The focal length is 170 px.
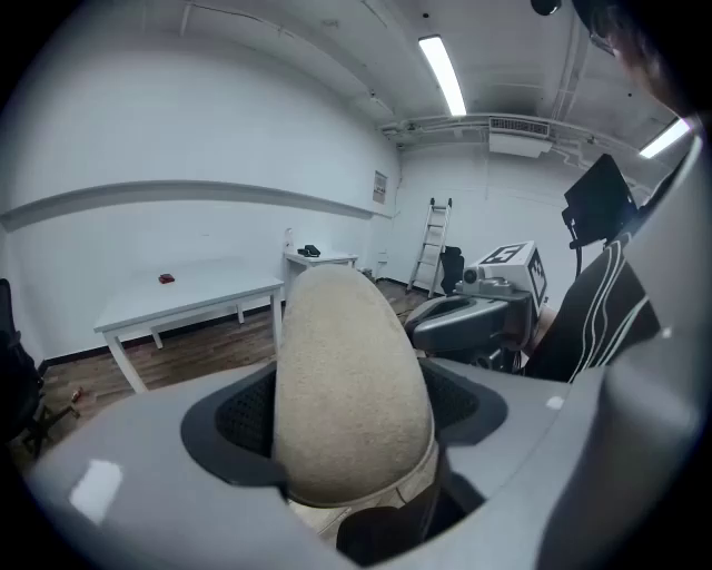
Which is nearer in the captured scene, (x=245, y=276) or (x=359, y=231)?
(x=245, y=276)

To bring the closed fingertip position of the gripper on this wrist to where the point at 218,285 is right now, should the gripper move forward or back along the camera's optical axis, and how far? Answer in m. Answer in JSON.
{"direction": "forward", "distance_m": 0.655}

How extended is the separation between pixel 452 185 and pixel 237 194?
3577 mm

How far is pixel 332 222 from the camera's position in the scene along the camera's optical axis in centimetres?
245.4

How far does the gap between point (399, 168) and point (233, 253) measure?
12.183 feet

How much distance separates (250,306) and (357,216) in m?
2.213

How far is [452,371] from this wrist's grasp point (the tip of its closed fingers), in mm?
56

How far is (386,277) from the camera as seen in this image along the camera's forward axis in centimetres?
388.0

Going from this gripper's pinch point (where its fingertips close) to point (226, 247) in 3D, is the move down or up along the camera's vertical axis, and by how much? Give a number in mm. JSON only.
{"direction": "up", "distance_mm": 412}

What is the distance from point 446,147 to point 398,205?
1.652 metres

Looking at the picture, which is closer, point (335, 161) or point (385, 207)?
point (335, 161)

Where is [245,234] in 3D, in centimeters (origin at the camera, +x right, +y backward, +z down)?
(-117.7, -155.0, -51.7)

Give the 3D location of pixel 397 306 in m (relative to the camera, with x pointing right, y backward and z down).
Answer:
(0.649, -2.598, 0.373)

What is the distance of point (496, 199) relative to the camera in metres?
2.381

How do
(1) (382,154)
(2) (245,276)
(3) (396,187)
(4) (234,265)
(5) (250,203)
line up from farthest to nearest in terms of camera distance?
(3) (396,187), (1) (382,154), (5) (250,203), (4) (234,265), (2) (245,276)

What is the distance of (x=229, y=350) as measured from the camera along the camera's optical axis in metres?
1.219

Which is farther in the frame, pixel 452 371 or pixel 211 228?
pixel 211 228

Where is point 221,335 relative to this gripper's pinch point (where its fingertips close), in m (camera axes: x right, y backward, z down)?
(-1.343, -1.254, 0.468)

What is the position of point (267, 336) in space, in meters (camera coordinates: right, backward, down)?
(-0.875, -1.496, 0.527)

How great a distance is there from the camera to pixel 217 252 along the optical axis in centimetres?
136.9

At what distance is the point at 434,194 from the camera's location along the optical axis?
9.970ft

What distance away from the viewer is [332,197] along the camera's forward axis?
214.2cm

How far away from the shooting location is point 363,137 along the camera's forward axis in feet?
7.396

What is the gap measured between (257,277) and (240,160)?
1.210m

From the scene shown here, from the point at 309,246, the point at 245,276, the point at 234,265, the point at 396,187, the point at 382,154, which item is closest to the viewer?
the point at 245,276

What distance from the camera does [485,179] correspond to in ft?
7.940

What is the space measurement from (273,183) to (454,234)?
312.0 cm
